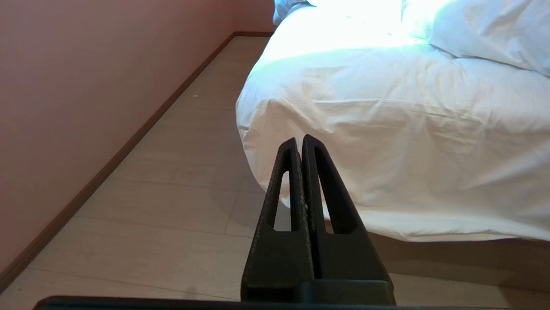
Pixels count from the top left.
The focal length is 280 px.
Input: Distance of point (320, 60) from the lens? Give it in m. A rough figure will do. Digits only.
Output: 0.51
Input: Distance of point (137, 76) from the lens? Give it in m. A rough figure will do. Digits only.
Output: 1.20
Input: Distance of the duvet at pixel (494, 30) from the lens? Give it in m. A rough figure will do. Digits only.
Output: 0.47
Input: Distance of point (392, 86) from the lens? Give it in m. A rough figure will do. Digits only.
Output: 0.46
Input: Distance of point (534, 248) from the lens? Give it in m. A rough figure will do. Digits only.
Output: 0.75
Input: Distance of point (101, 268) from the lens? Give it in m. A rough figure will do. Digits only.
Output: 0.78
